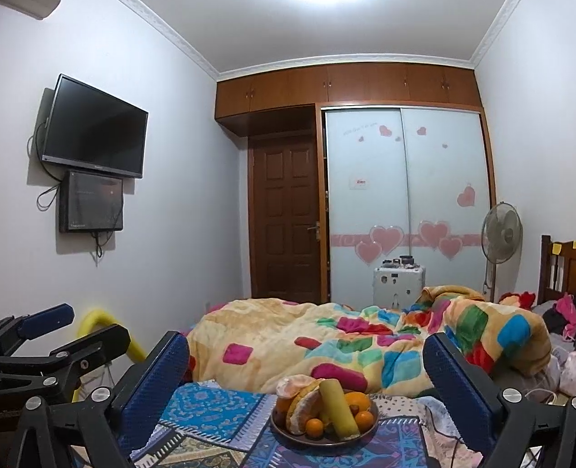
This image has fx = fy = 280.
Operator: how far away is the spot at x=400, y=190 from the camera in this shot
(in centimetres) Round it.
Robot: About 219 centimetres.
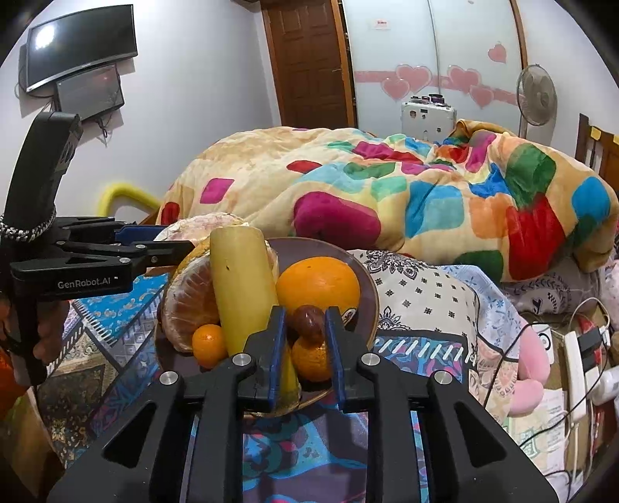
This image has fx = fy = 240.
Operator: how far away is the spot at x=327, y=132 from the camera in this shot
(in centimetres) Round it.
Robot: About 83 centimetres.
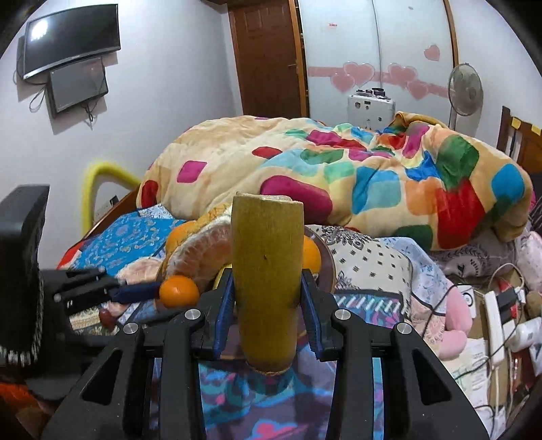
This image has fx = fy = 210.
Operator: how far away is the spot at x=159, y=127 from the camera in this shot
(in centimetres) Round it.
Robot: About 142 centimetres.
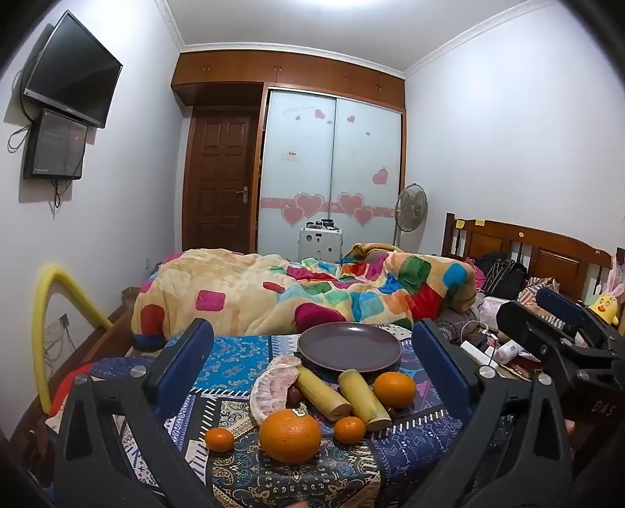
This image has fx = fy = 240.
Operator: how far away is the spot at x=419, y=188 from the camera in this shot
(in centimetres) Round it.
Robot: About 191 centimetres.
